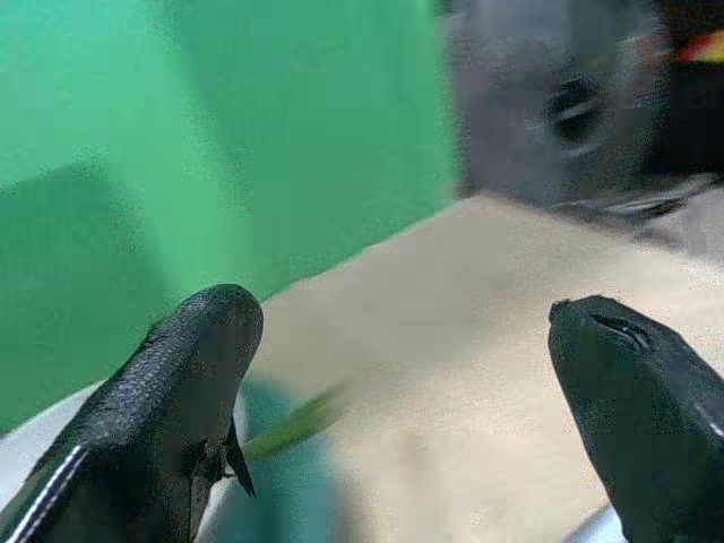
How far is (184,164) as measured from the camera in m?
0.374

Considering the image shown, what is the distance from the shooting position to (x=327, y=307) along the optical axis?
0.420 m

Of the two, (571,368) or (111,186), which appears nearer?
(571,368)

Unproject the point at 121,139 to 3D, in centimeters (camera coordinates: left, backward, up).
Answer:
(18.5, -34.7, 10.1)

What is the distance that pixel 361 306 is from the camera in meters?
0.406

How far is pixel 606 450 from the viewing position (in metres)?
0.078

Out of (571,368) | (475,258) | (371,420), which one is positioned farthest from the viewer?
(475,258)

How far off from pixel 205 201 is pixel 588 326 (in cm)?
36.4

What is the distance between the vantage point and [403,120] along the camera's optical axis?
1.483ft

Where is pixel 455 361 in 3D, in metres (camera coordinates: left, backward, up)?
(-0.060, -0.313, -0.060)

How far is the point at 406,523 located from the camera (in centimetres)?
22.2

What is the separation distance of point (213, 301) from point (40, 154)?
0.332 m

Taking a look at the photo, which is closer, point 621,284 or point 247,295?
point 247,295

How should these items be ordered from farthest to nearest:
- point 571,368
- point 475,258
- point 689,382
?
point 475,258, point 571,368, point 689,382

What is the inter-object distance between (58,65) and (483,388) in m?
0.356

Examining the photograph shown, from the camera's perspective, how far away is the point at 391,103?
439mm

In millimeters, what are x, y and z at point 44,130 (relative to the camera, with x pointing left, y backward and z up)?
(227, -322, 100)

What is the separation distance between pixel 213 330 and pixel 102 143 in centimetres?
33.4

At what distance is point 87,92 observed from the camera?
32.6 cm

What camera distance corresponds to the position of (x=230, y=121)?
37.8cm

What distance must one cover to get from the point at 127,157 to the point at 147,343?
1.094ft

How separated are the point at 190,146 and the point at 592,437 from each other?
36.6 centimetres

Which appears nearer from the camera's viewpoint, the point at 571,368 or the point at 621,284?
the point at 571,368
